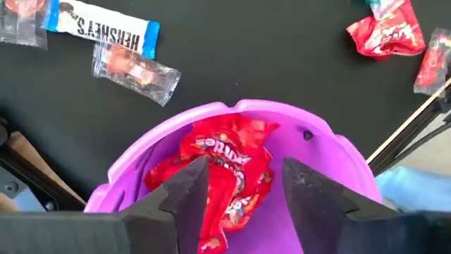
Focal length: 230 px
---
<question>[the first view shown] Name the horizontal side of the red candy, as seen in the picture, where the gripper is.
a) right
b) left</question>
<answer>b</answer>
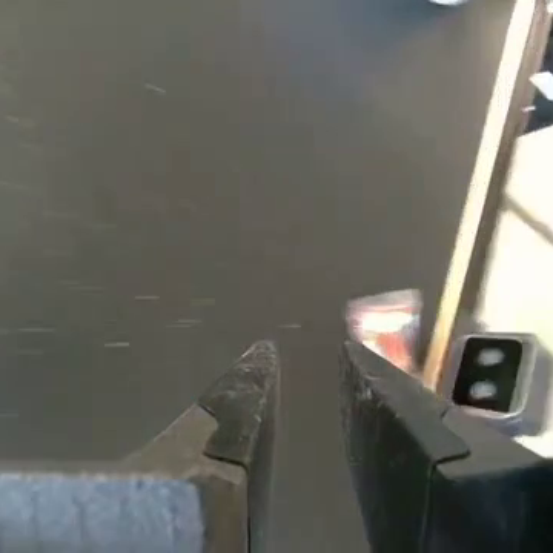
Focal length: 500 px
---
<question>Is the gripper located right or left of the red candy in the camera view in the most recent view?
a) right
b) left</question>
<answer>b</answer>
